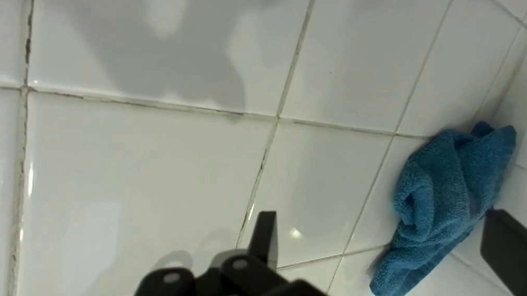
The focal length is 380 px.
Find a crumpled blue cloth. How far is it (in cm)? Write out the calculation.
Position in the image: (439, 197)
Endpoints: (373, 272), (495, 128)
Size in the image = sqrt((495 - 373)**2 + (272 - 128)**2) = 189 px
True size ~ 16.8 cm
Distance = focal length * true size / size in the image = 380 * 16.8 / 189 = 33.8 cm
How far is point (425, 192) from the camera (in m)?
0.305
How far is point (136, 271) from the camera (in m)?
0.201
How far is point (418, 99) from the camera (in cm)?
28.3
